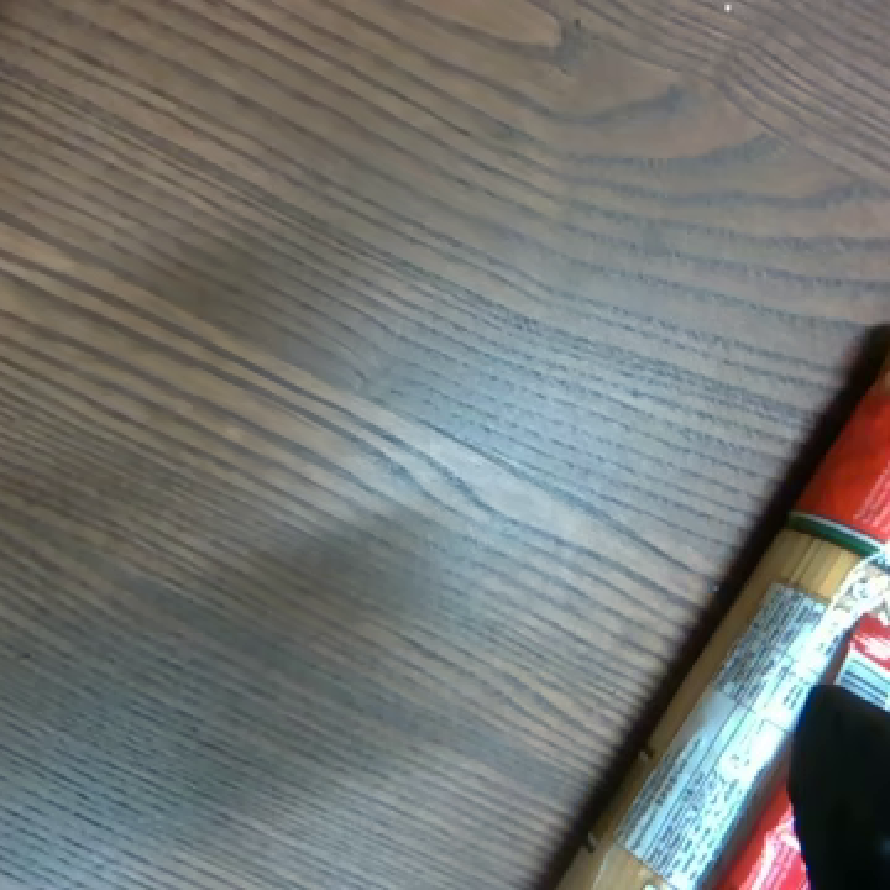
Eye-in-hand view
Q1. How far off is the barcode at pixel (886, 683) from the hand's fingertips, in metres? Reply in plain English.
A1. Right now, the barcode at pixel (886, 683) is 0.173 metres from the gripper tips.

